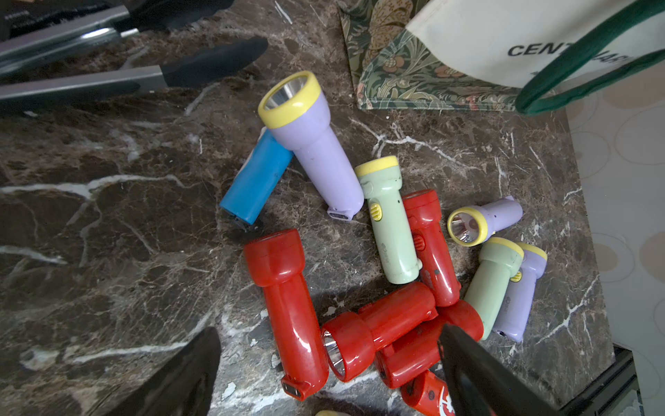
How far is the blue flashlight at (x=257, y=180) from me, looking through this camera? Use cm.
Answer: ~18.0 centimeters.
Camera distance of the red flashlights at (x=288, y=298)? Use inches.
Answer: ~7.1 inches.
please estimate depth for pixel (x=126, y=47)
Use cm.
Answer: ~18.5 centimeters.
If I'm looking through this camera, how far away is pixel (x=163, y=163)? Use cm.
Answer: ~18.6 centimeters.
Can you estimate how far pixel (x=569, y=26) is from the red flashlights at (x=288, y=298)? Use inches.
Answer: ~10.7 inches.
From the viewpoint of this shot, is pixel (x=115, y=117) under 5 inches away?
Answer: No.
